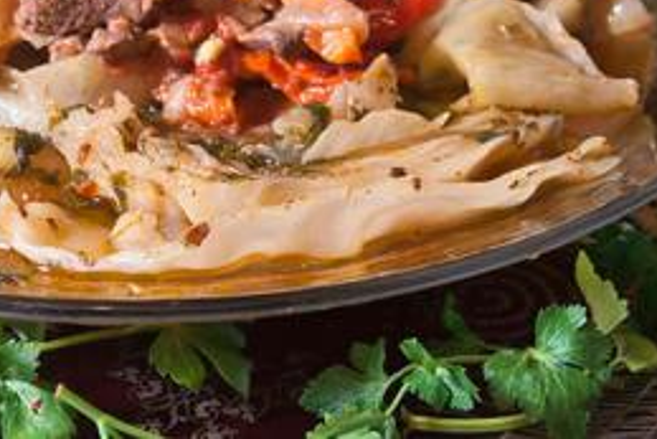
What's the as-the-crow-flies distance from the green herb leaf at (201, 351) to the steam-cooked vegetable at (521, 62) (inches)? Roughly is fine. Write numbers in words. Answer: Five inches.
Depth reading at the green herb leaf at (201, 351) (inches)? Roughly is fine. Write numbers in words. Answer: Twenty-eight inches.
